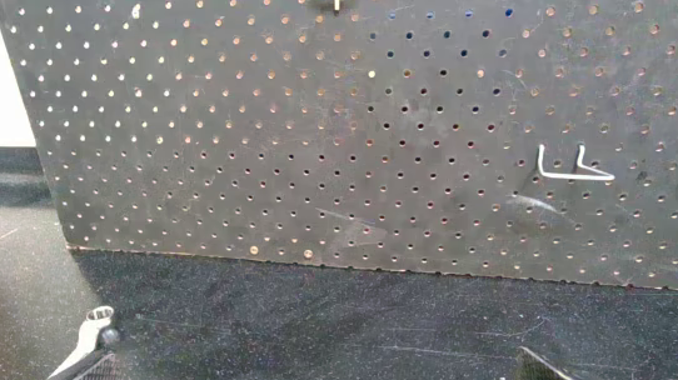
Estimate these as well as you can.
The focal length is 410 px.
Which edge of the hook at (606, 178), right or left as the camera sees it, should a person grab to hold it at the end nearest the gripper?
left
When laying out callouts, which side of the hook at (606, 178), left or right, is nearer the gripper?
left
